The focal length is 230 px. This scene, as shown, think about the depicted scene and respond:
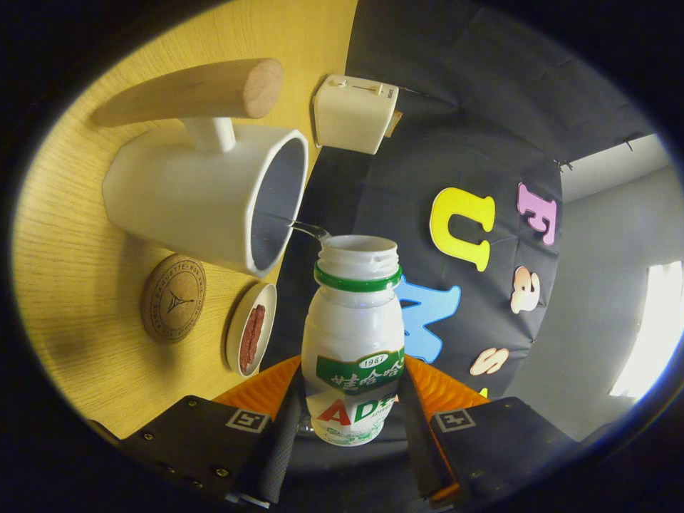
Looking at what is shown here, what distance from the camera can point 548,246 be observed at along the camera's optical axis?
883 millimetres

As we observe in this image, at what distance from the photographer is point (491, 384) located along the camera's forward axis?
81.5cm

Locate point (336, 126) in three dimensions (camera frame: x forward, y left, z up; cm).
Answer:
(44.4, 1.6, 33.1)

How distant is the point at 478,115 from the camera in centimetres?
84.2

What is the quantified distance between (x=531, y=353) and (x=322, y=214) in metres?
1.335

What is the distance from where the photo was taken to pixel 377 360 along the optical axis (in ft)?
0.312

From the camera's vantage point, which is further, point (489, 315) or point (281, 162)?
point (489, 315)

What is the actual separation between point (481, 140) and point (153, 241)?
1252 millimetres

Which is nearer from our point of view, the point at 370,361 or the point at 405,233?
the point at 370,361

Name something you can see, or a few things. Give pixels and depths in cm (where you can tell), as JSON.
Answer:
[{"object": "wooden handle", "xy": [199, 92]}, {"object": "white cup", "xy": [206, 196], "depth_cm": 6.8}, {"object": "wooden table", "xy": [71, 235]}, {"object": "white box", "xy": [355, 112], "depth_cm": 37.9}, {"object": "small white bottle", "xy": [356, 335], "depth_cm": 9.4}, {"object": "small white dish", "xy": [251, 329]}]

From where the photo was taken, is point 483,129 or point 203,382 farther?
point 483,129

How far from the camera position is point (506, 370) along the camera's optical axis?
0.825m

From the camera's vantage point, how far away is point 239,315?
0.942 feet

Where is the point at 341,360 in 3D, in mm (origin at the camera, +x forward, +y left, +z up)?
(94, 1, -52)

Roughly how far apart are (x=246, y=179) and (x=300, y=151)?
5.4 cm

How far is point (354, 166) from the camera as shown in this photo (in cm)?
78.8

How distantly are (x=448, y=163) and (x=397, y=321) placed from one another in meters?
0.962

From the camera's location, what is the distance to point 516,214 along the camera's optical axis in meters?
0.862
